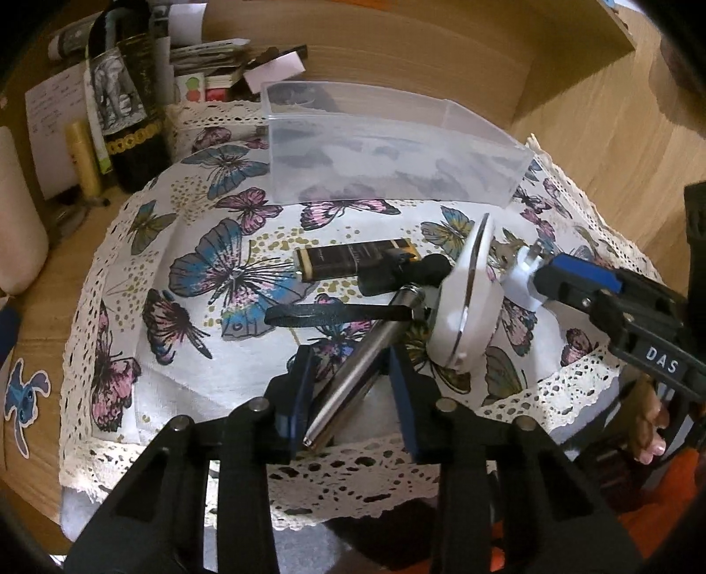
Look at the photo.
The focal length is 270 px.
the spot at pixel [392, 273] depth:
6.2 inches.
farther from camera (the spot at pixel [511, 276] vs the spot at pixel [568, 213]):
The spot at pixel [568, 213].
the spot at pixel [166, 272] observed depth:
5.4 inches.
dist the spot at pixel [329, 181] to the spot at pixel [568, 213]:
15.1 inches.
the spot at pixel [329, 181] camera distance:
7.5 inches.
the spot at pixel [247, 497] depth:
1.6 inches.
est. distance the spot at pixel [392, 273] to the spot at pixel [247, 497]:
5.3 inches.
